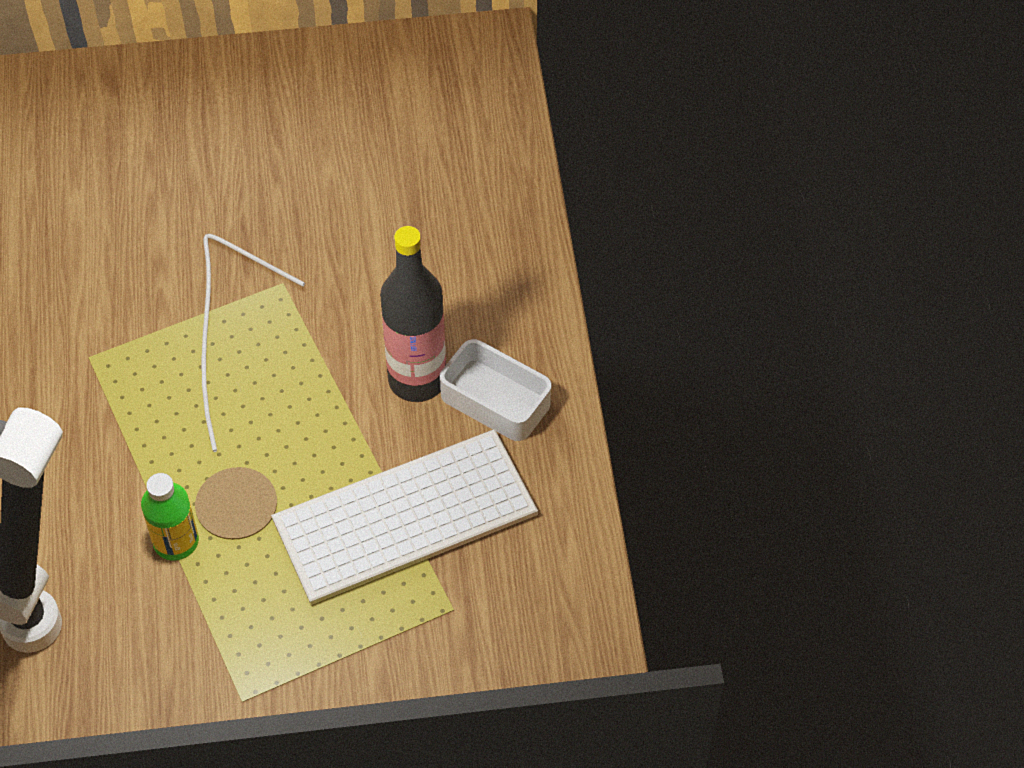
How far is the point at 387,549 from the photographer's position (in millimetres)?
2430

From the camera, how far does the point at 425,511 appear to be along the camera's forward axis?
2.46 meters

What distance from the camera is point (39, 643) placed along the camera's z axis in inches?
92.91

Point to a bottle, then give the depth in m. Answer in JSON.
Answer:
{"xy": [413, 322], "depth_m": 2.419}

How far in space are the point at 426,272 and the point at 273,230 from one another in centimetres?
39.7

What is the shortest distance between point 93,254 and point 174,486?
475 mm

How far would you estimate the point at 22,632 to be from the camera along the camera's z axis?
2.35 metres

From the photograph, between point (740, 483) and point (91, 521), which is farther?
point (740, 483)

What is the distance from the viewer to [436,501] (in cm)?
246.7

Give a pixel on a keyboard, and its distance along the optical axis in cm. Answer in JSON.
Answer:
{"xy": [403, 516], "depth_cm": 245.5}

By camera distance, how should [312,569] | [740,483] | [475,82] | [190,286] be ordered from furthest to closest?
[740,483]
[475,82]
[190,286]
[312,569]

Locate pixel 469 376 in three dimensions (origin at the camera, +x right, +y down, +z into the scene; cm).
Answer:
(-5.5, -1.0, 258.7)

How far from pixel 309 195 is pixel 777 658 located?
3.953 feet

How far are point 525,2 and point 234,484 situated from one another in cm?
89.4

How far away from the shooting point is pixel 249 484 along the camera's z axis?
98.22 inches

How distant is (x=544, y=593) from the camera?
241.9 centimetres

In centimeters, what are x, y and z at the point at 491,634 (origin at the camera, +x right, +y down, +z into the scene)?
(-2.4, 29.9, 238.9)

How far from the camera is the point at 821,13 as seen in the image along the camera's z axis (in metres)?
4.19

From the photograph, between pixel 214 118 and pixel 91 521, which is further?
pixel 214 118
